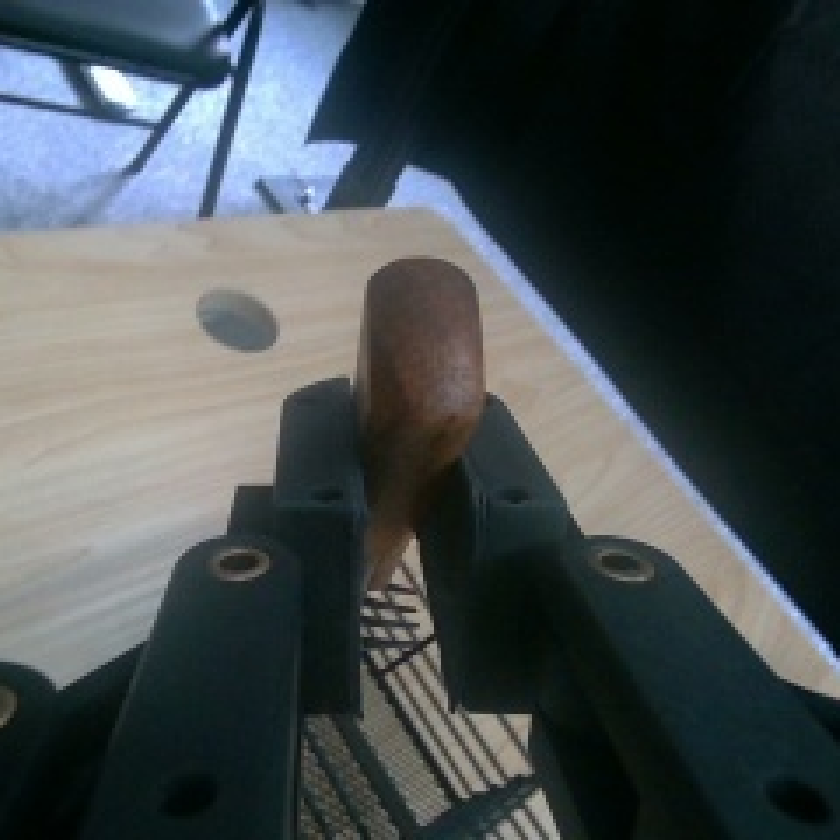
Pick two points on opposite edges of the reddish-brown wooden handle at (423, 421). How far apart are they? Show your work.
True size ≈ 1.3 cm
Endpoints: (360, 425), (479, 418)
Size in pixels = √((479 - 360)² + (425 - 418)²) = 119 px
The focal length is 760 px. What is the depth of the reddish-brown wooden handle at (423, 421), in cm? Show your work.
Depth = focal length × true size / size in pixels = 760 × 1.3 / 119 = 8.3 cm
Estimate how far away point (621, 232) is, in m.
1.380
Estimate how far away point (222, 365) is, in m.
0.415
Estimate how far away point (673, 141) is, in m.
1.282
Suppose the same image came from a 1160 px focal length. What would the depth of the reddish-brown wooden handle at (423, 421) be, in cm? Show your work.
Depth = focal length × true size / size in pixels = 1160 × 1.3 / 119 = 12.7 cm
